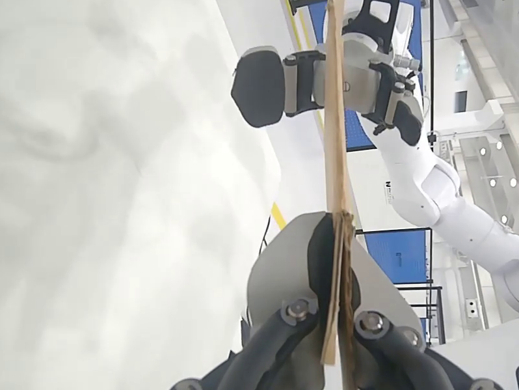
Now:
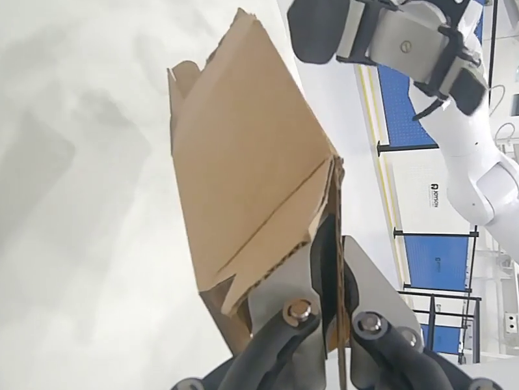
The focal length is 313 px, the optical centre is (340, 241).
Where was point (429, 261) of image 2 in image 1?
[390, 257]
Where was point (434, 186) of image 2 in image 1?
[388, 184]
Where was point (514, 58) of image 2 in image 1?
[453, 58]
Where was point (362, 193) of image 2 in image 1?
[320, 195]
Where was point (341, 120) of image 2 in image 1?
[292, 124]
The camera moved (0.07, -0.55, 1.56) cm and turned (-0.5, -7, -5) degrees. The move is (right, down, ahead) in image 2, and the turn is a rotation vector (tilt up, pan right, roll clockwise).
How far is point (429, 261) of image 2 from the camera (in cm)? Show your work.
Same point in image 1: (390, 257)
Lens distortion: small
Without the rotation = (390, 257) rotated by (0.5, 7, 5) degrees = (429, 261)
Shift in x = 429 − 429 = 0 px, too small to triangulate
Depth ≈ 415.3 cm
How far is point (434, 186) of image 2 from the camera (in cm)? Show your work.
Same point in image 1: (388, 184)
Lens distortion: small
Without the rotation = (388, 184) rotated by (0.5, 7, 5) degrees = (433, 186)
Shift in x = 433 − 434 = -1 px, too small to triangulate
Depth ≈ 382.9 cm
